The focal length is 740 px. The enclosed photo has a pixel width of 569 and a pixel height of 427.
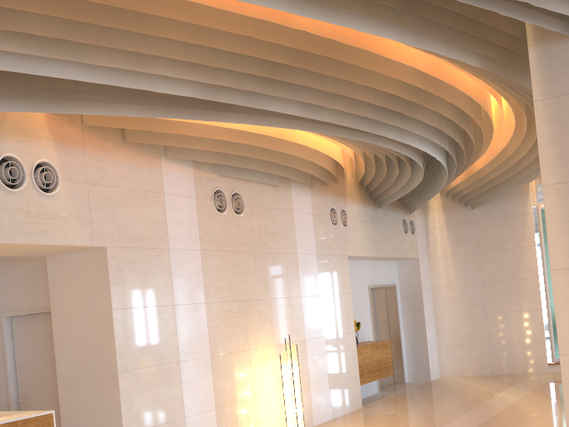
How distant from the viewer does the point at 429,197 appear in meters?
13.4

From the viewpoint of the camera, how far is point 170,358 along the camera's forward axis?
8250mm

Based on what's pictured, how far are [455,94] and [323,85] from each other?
7.46 feet

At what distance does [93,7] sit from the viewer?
5.03m

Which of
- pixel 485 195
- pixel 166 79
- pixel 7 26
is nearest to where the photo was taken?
pixel 7 26

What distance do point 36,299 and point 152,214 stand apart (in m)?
1.68

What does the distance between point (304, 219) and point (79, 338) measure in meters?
4.61

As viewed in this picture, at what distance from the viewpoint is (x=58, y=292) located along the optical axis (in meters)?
8.01

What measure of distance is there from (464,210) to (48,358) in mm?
10008

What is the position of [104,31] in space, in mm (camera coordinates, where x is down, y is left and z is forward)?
(-1225, 1218, 5205)

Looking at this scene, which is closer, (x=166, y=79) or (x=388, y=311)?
(x=166, y=79)

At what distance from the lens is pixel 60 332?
7.96 metres

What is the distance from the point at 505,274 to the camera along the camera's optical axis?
50.2ft

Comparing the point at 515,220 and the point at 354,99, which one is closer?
the point at 354,99

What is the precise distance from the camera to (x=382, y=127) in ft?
26.1

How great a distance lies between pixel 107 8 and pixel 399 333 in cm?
1165

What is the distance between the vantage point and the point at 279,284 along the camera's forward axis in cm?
1056

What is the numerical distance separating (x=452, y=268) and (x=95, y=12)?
12.1 meters

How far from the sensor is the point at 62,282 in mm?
7981

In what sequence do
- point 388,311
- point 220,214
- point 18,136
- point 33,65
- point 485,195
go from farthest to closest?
point 388,311
point 485,195
point 220,214
point 18,136
point 33,65

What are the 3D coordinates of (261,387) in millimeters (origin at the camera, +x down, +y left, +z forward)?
(2326, 304, 9761)

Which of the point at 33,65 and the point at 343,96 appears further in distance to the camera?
the point at 343,96

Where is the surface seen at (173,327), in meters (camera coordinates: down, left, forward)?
(1.30, 1.27, 8.38)
